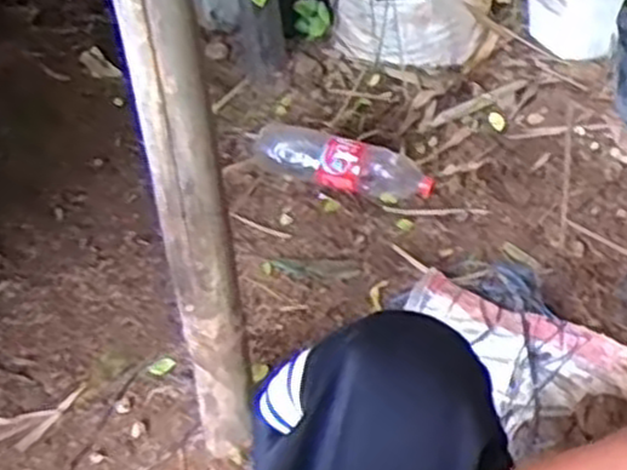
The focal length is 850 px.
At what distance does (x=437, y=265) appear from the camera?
1.325 m

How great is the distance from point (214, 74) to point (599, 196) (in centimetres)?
84.8

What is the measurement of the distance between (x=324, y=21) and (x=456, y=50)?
0.304 meters

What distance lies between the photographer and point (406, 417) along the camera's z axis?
0.461 m

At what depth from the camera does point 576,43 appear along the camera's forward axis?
1.694 m

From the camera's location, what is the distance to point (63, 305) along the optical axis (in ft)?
4.415

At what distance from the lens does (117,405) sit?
1171 millimetres

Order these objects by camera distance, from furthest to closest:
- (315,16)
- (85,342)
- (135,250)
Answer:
(315,16)
(135,250)
(85,342)

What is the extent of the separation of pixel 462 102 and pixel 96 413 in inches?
36.36

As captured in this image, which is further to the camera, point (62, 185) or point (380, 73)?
point (380, 73)

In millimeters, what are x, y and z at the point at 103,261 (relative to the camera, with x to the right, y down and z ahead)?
(-333, 40, 1436)

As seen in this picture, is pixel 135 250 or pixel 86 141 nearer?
pixel 135 250

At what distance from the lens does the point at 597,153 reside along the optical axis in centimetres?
152.9

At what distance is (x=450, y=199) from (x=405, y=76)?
40.6 centimetres

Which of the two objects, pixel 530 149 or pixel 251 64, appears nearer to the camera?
pixel 530 149

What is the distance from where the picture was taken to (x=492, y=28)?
185.6 centimetres

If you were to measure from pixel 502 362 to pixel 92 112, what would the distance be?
99.7 cm

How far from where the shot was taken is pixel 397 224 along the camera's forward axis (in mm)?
1425

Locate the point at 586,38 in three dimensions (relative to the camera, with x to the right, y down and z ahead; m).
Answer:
(0.549, -0.398, 1.656)

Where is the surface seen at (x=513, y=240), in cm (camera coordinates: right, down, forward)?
(32.2, 0.8, 134.3)

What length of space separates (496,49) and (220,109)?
62.2cm

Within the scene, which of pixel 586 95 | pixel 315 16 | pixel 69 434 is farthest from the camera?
pixel 315 16

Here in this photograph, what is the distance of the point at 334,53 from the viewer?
1909mm
